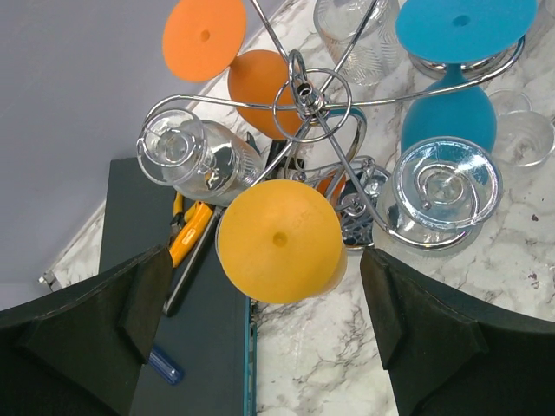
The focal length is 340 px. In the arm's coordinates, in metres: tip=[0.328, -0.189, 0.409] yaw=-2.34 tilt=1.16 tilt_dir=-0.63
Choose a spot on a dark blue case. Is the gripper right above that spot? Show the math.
Dark blue case: at (199, 330)
Going straight down, the gripper lands at: (297, 268)
Gap right in the image ≈ -0.231 m
Gap up in the image ≈ -0.061 m
Image right, in the arm's axes = (cos(yaw), sin(yaw)) = (cos(-2.34), sin(-2.34)) = (-0.696, -0.718)
Image up, in the arm's axes = (-sin(yaw), cos(yaw)) = (0.718, -0.696)
Move = gap right × image right + gap up × image up = -0.231 × (-0.696, -0.718) + (-0.061) × (0.718, -0.696) = (0.117, 0.208) m
New position = tip + move = (0.328, -0.189) + (0.117, 0.208) = (0.445, 0.019) m
Distance to move = √(0.117² + 0.208²) = 0.239 m
Lined up (within 0.02 m)? 0.239 ≥ 0.02, so no
